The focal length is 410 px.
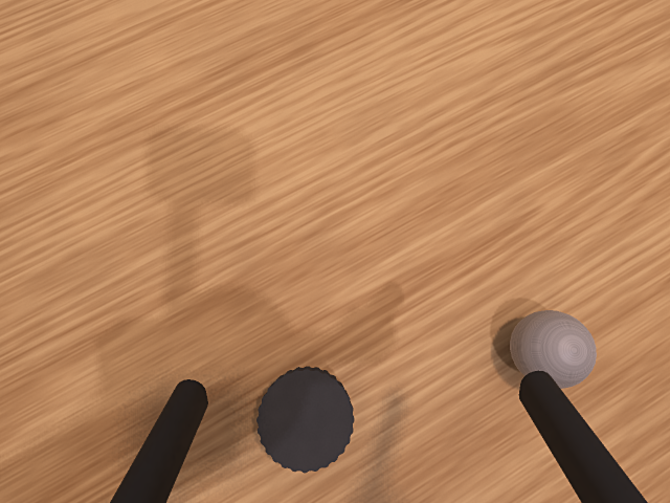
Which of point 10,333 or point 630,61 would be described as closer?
point 10,333

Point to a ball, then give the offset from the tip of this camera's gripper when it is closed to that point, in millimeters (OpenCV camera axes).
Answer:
(554, 347), offset (104, 4, 76)

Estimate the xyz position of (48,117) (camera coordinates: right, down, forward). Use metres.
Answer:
(-0.187, -0.087, 0.269)

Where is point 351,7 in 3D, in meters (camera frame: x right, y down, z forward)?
(0.012, -0.174, 0.294)

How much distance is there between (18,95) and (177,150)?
0.368 ft

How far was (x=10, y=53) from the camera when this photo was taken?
0.907ft

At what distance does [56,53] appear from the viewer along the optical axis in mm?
278

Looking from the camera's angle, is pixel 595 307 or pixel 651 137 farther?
pixel 651 137

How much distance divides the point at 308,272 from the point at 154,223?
0.333 feet

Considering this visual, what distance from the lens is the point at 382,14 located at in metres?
0.294

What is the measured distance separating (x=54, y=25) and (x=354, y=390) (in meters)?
0.314

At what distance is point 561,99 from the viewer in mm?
286

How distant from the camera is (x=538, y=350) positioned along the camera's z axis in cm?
21.6

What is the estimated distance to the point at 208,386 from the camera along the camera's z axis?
240mm

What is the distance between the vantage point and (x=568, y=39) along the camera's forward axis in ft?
0.970

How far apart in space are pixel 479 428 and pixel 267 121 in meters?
0.233

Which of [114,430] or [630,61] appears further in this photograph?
[630,61]

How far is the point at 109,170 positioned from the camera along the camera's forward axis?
0.864 feet

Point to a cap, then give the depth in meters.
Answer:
(306, 419), 0.218 meters
